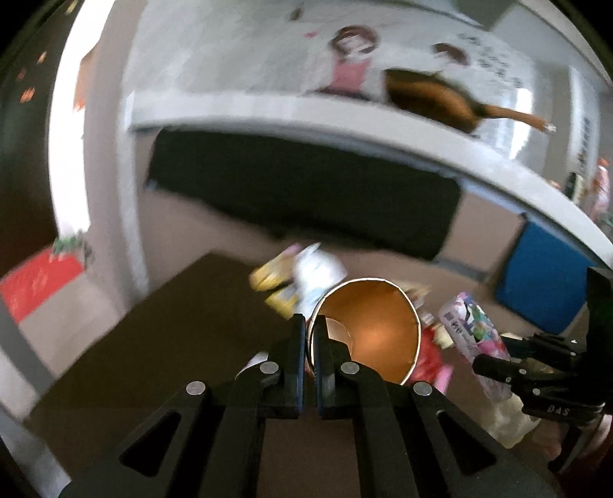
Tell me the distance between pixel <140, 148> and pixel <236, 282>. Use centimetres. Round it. about 47 centimetres
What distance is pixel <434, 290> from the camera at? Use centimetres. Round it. about 41 centimetres
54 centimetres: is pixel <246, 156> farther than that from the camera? no
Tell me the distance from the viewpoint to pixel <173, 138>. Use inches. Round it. about 16 inches
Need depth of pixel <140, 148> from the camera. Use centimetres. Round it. about 47 centimetres
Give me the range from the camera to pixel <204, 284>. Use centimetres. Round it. about 41 centimetres
